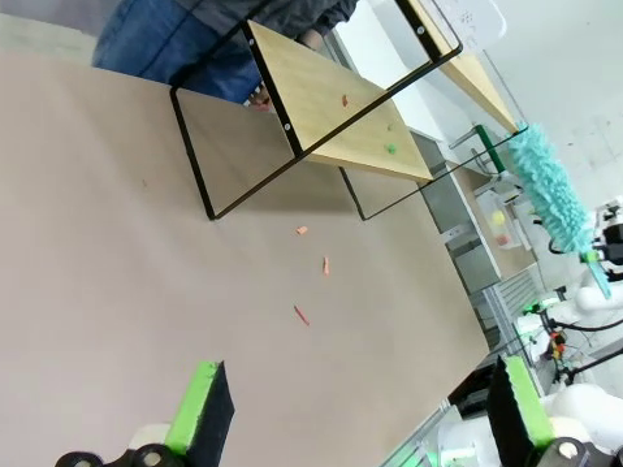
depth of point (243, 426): 48.2 cm
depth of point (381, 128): 74.1 cm
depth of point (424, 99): 238.4 cm
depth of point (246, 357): 53.6 cm
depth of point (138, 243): 49.7 cm
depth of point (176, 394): 43.9 cm
